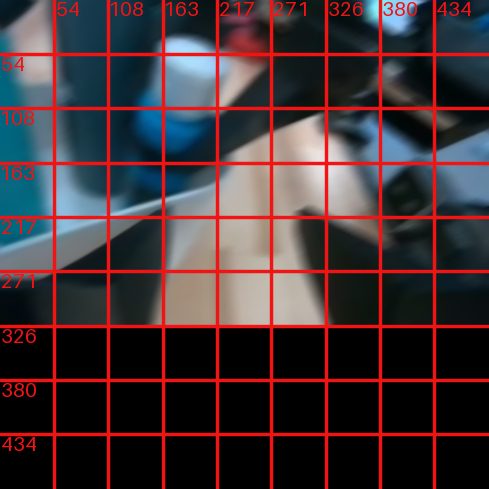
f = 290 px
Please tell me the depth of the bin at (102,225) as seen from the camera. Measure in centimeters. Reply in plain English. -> The bin at (102,225) sits 9.8 centimeters from the camera.
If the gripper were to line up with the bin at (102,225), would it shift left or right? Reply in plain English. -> The bin at (102,225) is positioned to the gripper's left.
